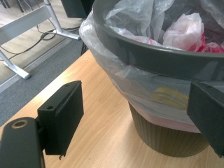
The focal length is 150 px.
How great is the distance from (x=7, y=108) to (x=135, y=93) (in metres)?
1.529

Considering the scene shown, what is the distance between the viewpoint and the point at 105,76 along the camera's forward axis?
1.736 ft

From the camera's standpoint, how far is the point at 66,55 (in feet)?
5.733

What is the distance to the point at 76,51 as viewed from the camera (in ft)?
5.774

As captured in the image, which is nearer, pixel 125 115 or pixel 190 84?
pixel 190 84

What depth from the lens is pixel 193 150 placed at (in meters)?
0.273

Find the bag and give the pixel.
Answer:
(141, 84)

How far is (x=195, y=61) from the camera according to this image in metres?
0.105

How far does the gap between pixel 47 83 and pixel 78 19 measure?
1.295 metres

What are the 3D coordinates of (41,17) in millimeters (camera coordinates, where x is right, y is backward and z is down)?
(-844, -1850, -799)

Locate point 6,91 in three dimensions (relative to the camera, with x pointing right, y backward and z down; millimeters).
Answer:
(-1019, -1514, 71)

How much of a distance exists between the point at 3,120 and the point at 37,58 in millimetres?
798

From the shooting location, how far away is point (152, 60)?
118mm

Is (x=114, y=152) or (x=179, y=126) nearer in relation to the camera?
(x=179, y=126)

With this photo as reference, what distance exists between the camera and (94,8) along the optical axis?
190 mm

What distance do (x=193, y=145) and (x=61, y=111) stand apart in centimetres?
25.6

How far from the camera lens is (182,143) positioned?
245 millimetres
